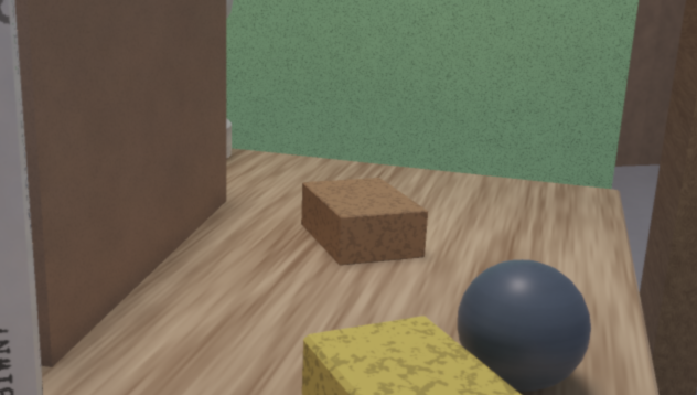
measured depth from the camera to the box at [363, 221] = 19.1 inches
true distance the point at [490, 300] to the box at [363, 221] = 6.2 inches
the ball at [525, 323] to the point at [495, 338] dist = 0.5 inches
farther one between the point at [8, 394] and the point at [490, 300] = the point at [490, 300]
